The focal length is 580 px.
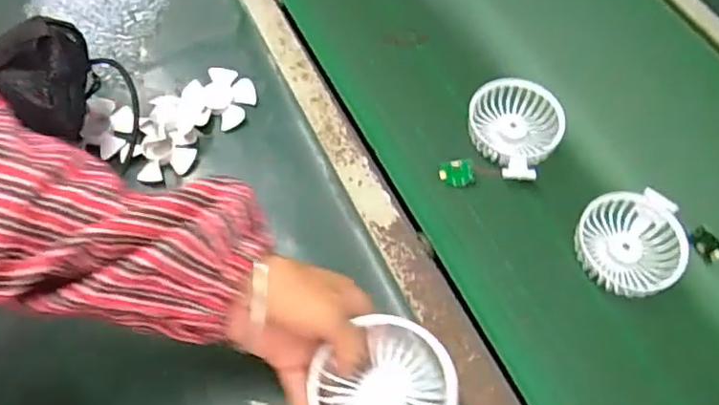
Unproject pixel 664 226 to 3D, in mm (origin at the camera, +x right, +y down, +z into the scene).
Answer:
(265, 21, 505)

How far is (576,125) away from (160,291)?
547 millimetres

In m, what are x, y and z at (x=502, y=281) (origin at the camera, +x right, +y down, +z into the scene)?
(0.126, 0.070, 0.513)

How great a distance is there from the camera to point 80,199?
32.2cm

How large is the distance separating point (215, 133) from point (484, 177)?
0.868 feet

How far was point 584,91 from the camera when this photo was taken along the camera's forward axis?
2.246ft

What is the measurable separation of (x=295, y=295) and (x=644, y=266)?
12.50 inches

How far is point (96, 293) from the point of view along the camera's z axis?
0.316 metres

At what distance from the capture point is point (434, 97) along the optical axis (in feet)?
1.920

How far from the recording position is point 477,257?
0.523 meters

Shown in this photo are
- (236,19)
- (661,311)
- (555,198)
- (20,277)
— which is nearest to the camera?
(20,277)

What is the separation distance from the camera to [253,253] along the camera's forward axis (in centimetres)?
34.1

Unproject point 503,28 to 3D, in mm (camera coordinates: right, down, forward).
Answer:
(171, -207, 690)

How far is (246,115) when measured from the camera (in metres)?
0.576

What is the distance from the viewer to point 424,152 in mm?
571

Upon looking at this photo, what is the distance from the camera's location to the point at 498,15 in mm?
685

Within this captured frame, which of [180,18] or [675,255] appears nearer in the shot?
[675,255]

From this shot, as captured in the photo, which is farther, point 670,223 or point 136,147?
point 136,147

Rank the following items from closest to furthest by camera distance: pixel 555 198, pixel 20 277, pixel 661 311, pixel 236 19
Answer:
pixel 20 277 → pixel 661 311 → pixel 555 198 → pixel 236 19

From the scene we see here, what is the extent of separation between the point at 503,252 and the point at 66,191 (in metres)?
0.357

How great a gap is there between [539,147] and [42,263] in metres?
0.426

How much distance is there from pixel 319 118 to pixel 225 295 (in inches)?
11.20
